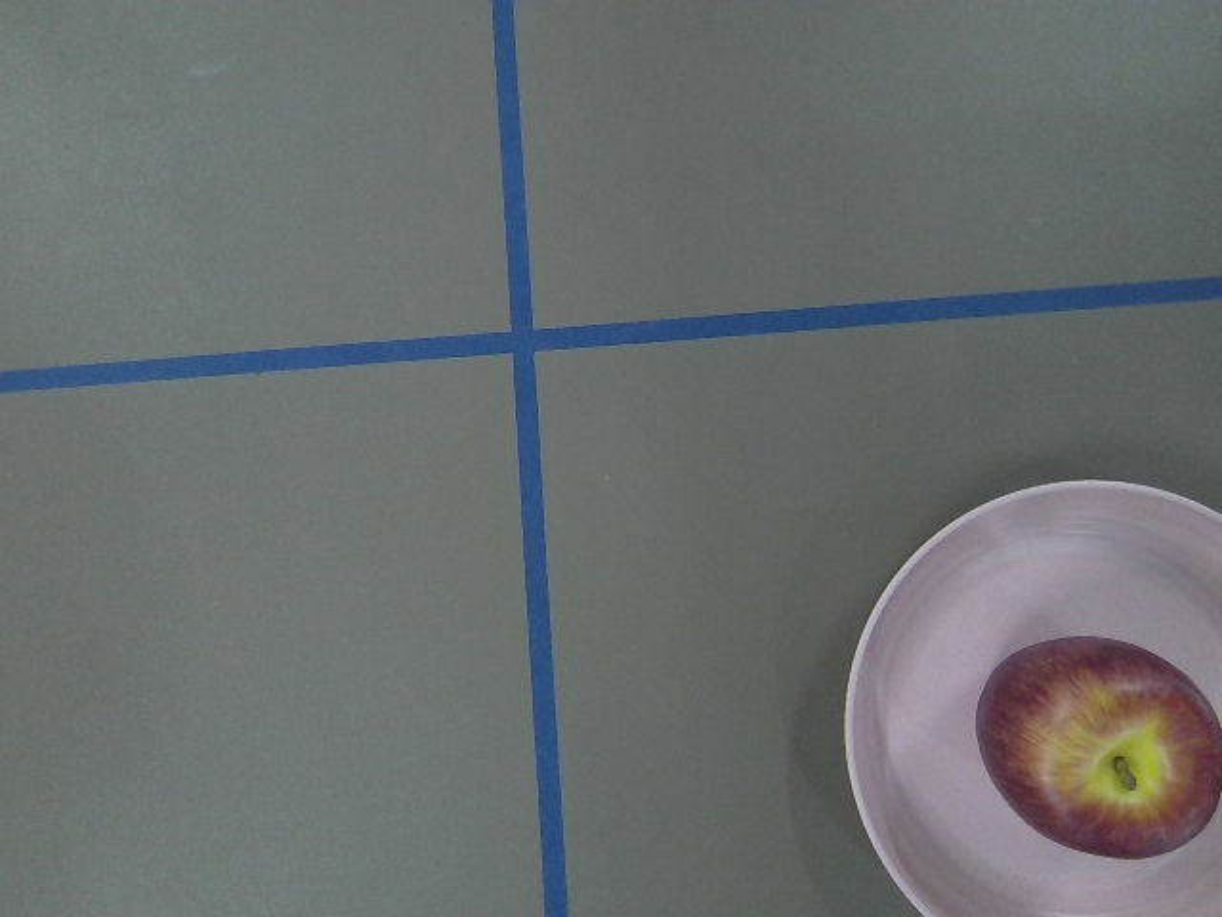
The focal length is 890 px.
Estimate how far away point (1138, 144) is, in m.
0.393
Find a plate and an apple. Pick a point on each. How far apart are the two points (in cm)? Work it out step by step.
Plate: pixel (1104, 558), depth ≈ 37.3 cm
Apple: pixel (1100, 740), depth ≈ 30.6 cm
Offset across the image ≈ 6.8 cm
Depth offset = 37.3 − 30.6 = 6.7 cm
Total distance = √(offset across the image² + depth offset²) = √(6.8² + 6.7²) = 9.5 cm
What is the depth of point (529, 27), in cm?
41.3
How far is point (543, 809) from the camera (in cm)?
38.7
